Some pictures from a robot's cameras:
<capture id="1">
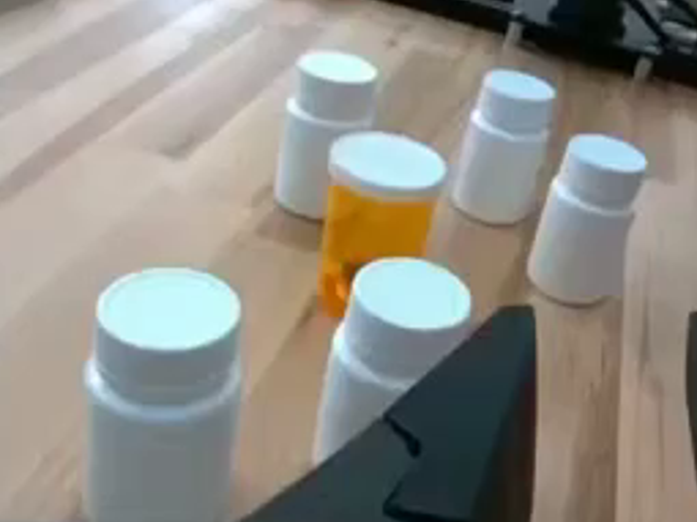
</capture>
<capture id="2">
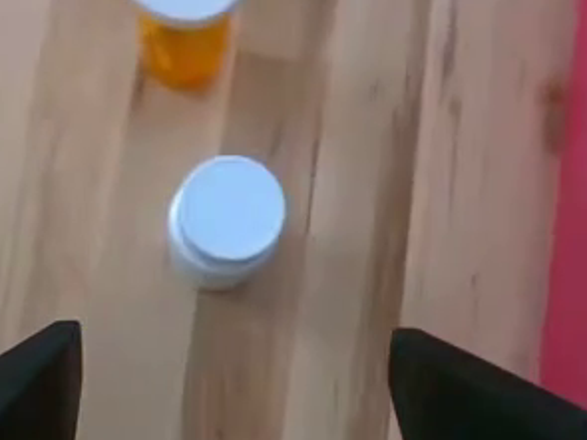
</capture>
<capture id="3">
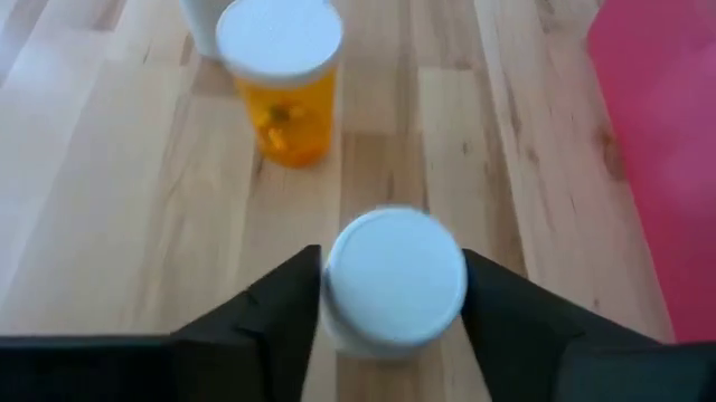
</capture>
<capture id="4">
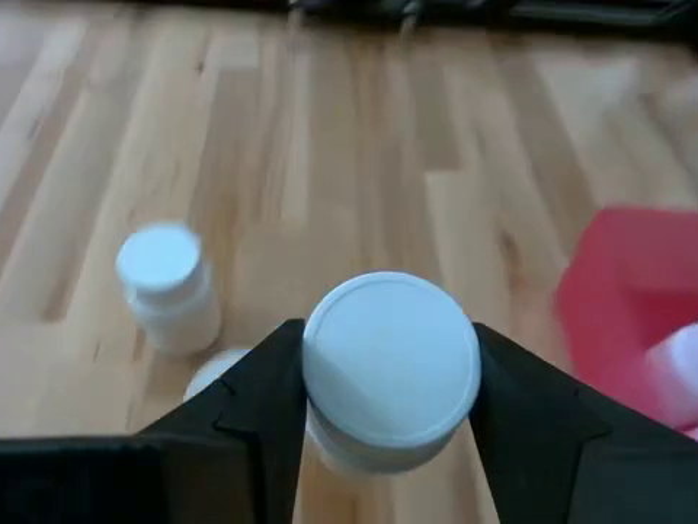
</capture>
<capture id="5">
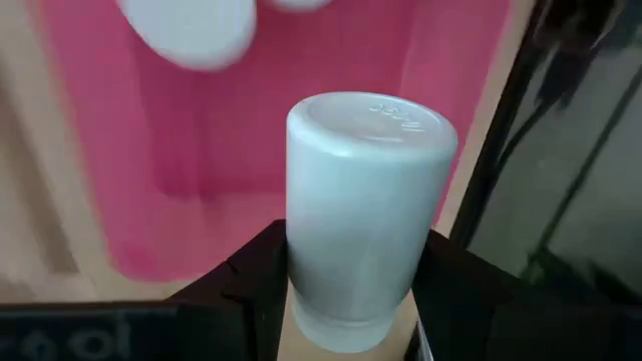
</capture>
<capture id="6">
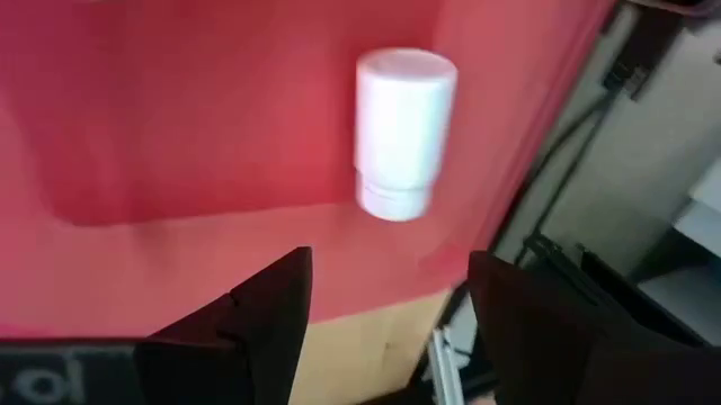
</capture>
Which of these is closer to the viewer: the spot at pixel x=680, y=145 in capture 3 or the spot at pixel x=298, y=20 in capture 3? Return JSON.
{"answer": "spot at pixel x=298, y=20 in capture 3"}
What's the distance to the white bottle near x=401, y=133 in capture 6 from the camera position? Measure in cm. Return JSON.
{"answer_cm": 15.2}
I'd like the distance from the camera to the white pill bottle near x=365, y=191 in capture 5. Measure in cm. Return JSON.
{"answer_cm": 7.0}
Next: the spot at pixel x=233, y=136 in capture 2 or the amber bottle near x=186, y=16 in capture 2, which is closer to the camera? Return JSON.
{"answer": "amber bottle near x=186, y=16 in capture 2"}
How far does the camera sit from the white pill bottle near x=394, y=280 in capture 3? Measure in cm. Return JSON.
{"answer_cm": 9.2}
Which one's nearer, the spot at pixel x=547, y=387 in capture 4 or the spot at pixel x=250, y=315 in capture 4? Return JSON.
{"answer": "spot at pixel x=547, y=387 in capture 4"}
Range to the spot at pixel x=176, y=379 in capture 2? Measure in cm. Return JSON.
{"answer_cm": 26.3}
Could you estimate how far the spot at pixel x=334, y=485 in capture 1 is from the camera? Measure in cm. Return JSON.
{"answer_cm": 6.8}
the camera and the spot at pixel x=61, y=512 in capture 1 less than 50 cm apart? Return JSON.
{"answer": true}
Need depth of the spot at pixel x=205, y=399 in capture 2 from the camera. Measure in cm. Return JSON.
{"answer_cm": 26.3}
